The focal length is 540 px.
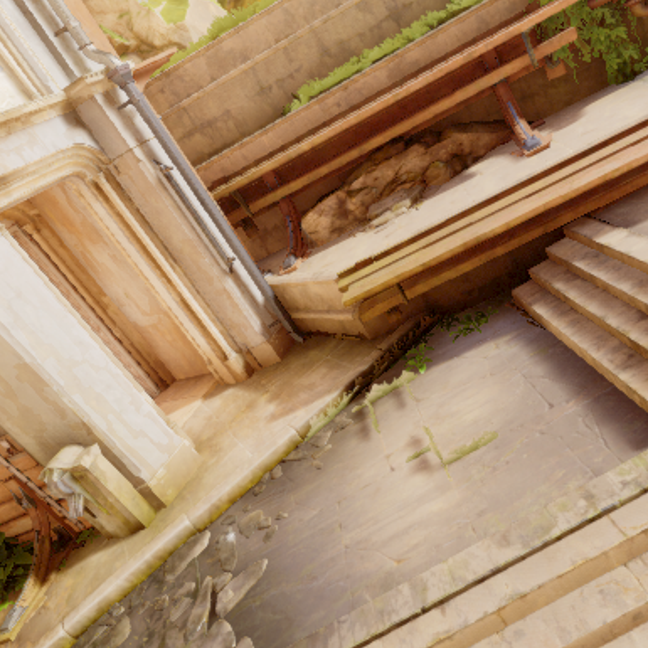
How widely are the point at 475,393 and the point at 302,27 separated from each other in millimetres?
6994

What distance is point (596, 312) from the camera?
5.02 m

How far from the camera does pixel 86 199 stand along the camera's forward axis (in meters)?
7.65

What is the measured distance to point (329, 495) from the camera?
5.51m

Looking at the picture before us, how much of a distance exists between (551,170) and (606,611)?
4745 millimetres

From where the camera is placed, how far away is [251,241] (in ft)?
33.4

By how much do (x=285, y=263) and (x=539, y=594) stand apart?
612 centimetres

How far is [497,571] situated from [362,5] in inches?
346

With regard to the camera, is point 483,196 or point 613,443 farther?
point 483,196

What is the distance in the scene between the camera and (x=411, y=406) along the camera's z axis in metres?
6.00

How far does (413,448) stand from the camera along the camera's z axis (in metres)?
5.38

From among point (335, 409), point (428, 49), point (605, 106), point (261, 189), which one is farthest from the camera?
point (261, 189)

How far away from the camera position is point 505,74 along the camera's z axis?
25.2 ft

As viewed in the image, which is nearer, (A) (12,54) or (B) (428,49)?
(A) (12,54)

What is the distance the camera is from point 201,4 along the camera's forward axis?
11719 mm

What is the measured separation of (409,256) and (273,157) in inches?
147

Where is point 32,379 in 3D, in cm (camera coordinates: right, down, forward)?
(-302, 58, 602)

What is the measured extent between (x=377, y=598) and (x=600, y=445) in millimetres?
2129

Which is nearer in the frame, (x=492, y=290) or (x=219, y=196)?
(x=492, y=290)

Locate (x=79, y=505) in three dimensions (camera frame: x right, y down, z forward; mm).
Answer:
(-2618, 1979, 6215)

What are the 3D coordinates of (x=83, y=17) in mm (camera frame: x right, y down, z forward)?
(-3210, -4159, 7637)

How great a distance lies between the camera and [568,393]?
15.8 ft

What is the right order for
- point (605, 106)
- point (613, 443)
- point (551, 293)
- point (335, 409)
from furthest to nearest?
point (605, 106), point (335, 409), point (551, 293), point (613, 443)
